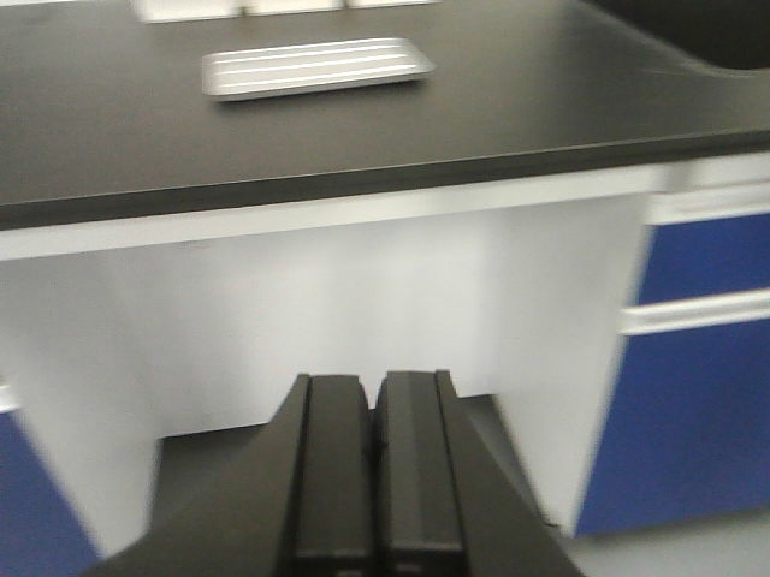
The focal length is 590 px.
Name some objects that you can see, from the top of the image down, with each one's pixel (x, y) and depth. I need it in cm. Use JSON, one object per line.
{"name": "silver metal tray", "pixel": [255, 73], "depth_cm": 65.6}
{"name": "blue cabinet", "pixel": [694, 259], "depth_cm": 62.6}
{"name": "blue cabinet", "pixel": [687, 429], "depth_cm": 79.6}

